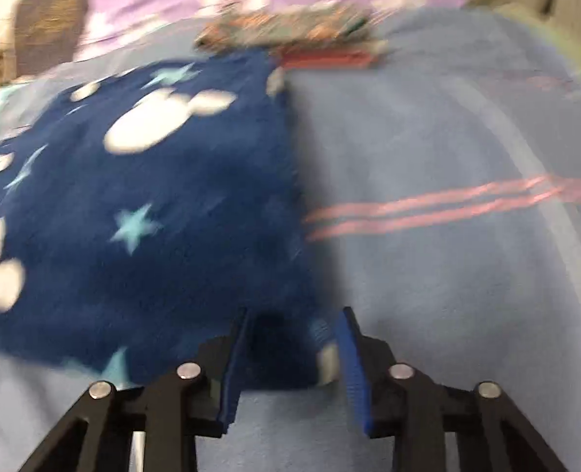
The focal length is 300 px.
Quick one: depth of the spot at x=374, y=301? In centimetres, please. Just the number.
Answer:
15.3
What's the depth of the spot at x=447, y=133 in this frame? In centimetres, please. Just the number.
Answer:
21.9
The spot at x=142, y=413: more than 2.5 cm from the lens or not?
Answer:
yep
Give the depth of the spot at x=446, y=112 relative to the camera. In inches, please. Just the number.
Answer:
9.4
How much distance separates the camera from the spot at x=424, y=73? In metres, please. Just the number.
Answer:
0.307
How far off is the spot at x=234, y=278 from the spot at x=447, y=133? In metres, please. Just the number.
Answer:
0.209
